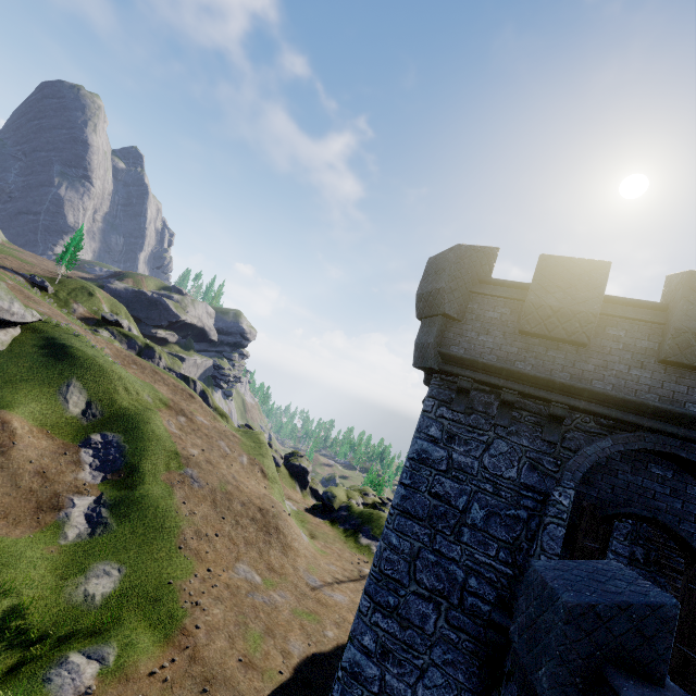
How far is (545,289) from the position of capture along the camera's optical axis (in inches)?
299

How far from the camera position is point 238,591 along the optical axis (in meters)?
20.4

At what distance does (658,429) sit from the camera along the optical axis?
6680 mm

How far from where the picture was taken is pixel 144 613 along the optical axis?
16547 mm

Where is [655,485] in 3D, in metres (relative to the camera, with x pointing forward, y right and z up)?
(7.65, 6.76, -3.03)

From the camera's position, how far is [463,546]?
772 cm

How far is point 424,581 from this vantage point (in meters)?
7.82

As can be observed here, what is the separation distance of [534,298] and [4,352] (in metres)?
41.1

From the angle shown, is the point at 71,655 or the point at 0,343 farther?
the point at 0,343

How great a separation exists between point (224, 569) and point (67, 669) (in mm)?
9137

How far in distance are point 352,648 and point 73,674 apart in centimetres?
1283

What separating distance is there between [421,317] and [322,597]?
22.2 metres

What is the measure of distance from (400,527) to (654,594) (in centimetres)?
482

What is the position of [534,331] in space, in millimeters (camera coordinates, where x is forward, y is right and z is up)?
(7676, 4114, 372)

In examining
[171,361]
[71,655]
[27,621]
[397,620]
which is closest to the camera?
[397,620]

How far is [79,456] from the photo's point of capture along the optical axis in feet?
86.2

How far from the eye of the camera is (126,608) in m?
17.1

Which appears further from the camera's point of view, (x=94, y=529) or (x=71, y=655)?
(x=94, y=529)

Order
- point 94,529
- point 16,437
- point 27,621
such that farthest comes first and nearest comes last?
point 16,437 > point 94,529 > point 27,621

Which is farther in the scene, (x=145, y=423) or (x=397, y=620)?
(x=145, y=423)

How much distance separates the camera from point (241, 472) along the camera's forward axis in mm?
34312

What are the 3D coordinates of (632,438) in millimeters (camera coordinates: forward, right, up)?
(7047, 5759, -1839)

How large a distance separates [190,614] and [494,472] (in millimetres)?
18007
